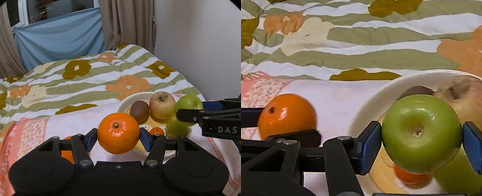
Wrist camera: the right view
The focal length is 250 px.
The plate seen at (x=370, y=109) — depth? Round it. 33 centimeters.
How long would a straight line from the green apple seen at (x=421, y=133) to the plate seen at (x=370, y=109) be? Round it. 20 centimeters.
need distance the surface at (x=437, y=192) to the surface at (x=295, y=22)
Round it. 105 centimeters.
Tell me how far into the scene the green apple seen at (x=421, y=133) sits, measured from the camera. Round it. 13 centimeters.
